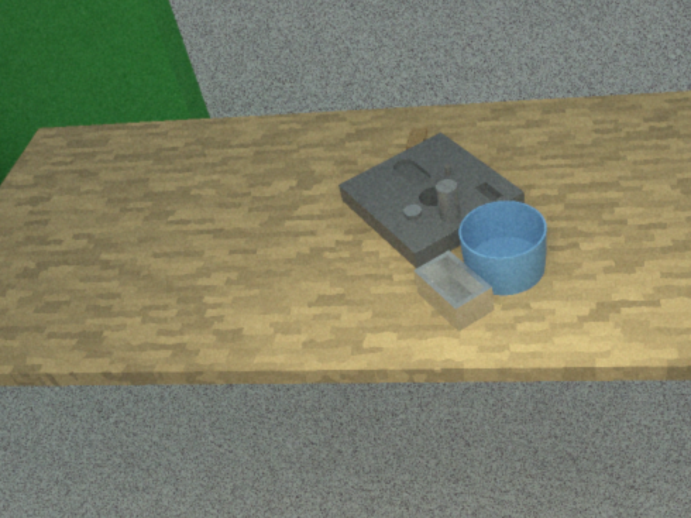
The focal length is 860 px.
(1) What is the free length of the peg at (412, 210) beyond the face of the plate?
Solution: 8 mm.
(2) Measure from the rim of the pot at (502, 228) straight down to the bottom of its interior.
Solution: 59 mm.
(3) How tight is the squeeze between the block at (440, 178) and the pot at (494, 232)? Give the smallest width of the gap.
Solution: 20 mm.
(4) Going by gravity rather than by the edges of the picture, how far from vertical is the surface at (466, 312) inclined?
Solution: 1 deg.
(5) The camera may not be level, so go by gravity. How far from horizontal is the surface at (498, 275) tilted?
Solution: 87 deg.
